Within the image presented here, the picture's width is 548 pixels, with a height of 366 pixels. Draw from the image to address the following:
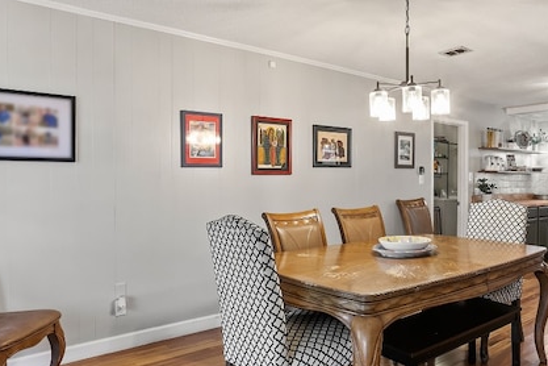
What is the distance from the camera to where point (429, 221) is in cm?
487

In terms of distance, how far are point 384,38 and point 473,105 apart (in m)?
3.03

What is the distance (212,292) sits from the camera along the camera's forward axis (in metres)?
3.67

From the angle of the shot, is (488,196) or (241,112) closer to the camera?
(241,112)

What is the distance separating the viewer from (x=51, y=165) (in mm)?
2969

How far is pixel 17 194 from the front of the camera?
2870mm

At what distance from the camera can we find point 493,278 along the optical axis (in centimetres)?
220

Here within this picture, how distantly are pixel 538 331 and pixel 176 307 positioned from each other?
8.28 feet

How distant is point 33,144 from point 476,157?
16.8 ft

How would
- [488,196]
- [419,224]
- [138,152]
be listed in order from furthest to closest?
[488,196] > [419,224] > [138,152]

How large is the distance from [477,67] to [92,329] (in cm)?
392

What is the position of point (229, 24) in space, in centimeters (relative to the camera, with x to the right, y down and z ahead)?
(-31, -112, 320)

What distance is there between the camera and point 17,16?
2854 mm

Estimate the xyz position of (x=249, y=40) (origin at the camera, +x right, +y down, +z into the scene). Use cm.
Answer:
(-19, -112, 354)

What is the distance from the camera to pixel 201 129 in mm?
3523

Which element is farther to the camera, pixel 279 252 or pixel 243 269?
pixel 279 252

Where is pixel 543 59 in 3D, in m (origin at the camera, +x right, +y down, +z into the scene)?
(2.44, -1.11, 3.81)

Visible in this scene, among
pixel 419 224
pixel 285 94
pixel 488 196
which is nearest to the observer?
pixel 285 94

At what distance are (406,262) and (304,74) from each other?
2.31 meters

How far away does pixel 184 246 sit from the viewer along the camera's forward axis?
3510mm

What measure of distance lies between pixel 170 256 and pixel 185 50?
1541mm

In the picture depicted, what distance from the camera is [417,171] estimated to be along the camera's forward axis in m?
5.05
